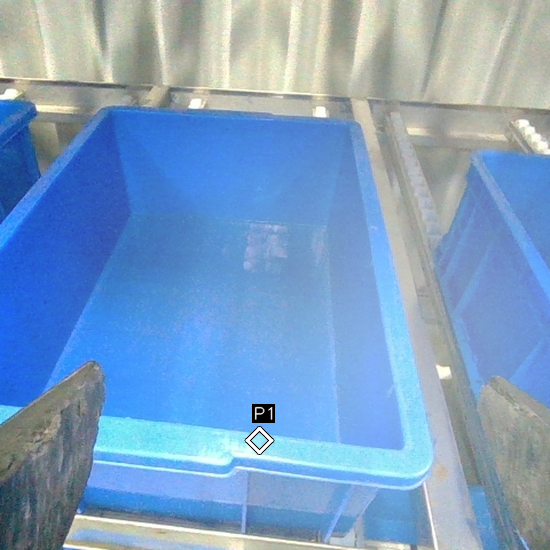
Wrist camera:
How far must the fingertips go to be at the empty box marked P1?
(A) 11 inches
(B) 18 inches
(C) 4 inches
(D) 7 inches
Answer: (D)
